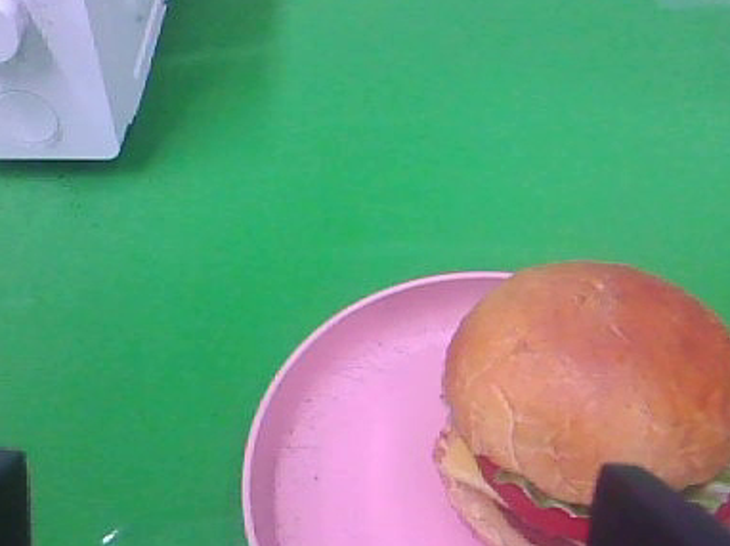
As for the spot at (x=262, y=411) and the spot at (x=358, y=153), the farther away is the spot at (x=358, y=153).
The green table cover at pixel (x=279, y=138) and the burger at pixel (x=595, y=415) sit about 0.29 m from each other.
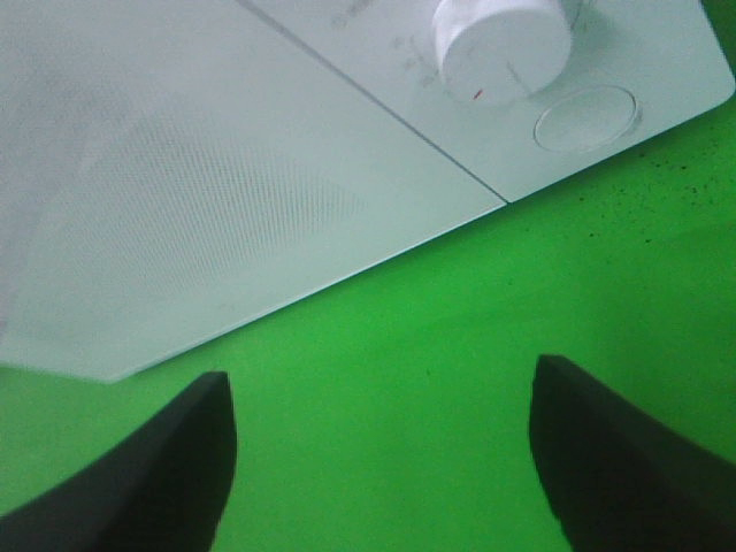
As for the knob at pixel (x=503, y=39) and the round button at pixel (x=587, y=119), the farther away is the round button.
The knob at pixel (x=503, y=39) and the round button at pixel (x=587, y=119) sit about 0.07 m from each other.
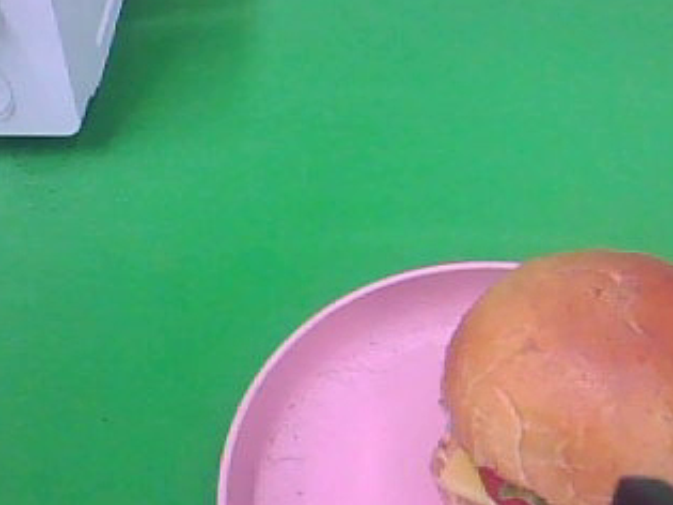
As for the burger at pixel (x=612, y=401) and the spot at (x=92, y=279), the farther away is the spot at (x=92, y=279).
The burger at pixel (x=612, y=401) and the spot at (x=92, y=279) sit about 0.25 m from each other.
